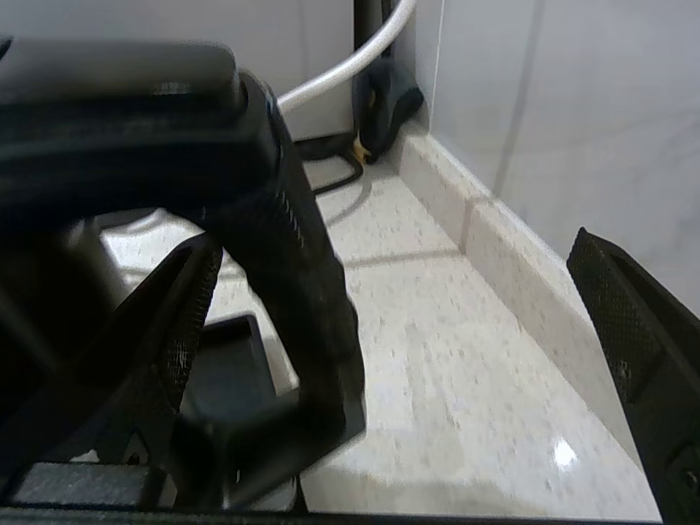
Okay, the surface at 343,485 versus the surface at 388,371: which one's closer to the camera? The surface at 343,485.
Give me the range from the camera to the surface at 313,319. Approximately 0.12 m.
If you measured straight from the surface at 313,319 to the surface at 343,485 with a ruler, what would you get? Approximately 0.13 m.
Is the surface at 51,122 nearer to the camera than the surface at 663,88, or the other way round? The surface at 51,122.
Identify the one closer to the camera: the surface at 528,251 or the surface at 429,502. The surface at 429,502.
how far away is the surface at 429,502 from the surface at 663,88 Approximately 0.20 m.
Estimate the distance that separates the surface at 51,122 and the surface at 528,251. Approximately 0.25 m.
